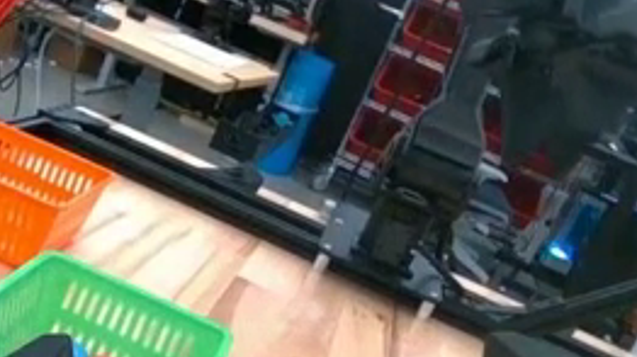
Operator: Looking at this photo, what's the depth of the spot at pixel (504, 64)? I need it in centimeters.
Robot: around 56 centimetres
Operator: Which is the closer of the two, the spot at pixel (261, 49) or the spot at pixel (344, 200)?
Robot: the spot at pixel (344, 200)
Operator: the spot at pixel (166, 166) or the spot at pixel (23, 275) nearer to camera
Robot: the spot at pixel (23, 275)
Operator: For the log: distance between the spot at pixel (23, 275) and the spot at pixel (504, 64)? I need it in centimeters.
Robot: around 35 centimetres
